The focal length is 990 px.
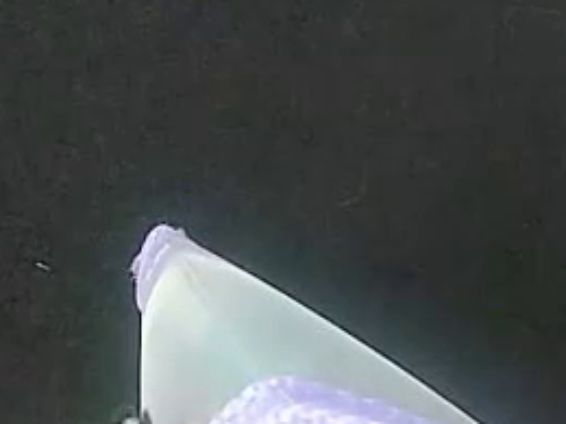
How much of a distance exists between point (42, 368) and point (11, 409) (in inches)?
0.58

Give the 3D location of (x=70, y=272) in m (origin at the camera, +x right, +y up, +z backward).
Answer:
(-0.065, -0.018, -0.299)

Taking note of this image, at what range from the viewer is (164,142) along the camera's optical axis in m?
0.32

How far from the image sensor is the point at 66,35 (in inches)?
12.56

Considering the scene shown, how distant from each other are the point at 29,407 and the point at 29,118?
0.09m

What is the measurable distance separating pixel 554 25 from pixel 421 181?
0.08 m

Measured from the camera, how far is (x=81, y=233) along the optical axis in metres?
0.30

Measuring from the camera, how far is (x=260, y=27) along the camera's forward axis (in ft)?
1.10

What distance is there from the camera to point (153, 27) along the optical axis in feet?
1.07

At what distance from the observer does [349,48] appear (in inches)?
13.51

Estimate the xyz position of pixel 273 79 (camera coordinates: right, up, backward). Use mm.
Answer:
(-3, 44, -333)

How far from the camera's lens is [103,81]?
0.32 meters

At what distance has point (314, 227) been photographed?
323mm

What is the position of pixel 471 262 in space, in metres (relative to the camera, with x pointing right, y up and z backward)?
(0.063, -0.017, -0.334)

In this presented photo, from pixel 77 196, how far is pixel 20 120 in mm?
29

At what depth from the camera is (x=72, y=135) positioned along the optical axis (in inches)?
12.24
